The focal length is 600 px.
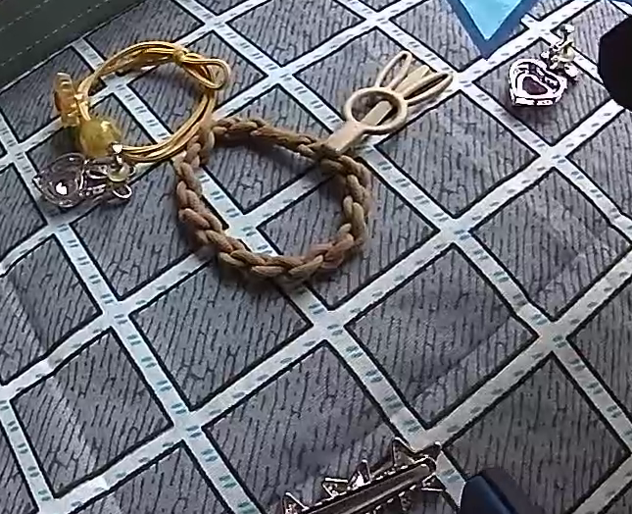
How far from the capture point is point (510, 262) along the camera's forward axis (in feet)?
0.52

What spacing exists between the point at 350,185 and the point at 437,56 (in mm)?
64

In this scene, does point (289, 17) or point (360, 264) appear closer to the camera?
point (360, 264)

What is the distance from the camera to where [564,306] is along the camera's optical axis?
5.94 inches

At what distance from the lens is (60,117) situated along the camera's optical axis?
198 mm

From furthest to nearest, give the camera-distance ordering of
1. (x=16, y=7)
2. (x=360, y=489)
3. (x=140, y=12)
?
1. (x=140, y=12)
2. (x=16, y=7)
3. (x=360, y=489)

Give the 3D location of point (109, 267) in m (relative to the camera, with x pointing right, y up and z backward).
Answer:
(-0.059, -0.003, -0.168)

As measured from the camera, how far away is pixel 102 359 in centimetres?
15.5

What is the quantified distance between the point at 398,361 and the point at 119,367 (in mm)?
73

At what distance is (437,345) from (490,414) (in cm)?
2.2

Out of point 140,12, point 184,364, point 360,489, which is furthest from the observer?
point 140,12

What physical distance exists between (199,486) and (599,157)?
0.485ft

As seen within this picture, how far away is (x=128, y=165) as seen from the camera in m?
0.18

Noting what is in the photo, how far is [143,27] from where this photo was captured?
0.21 metres

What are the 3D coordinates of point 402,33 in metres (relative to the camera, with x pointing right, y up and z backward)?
(0.032, 0.077, -0.200)

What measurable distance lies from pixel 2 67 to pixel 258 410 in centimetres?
16.4

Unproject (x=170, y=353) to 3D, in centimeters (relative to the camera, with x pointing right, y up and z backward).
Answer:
(-3.8, -2.5, -15.4)

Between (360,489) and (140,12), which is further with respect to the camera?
(140,12)

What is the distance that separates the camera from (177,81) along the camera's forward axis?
199 mm

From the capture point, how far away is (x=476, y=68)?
19.1 cm

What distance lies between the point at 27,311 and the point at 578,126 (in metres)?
0.18

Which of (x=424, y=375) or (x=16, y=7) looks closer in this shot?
(x=424, y=375)

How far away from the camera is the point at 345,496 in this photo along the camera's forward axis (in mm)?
131
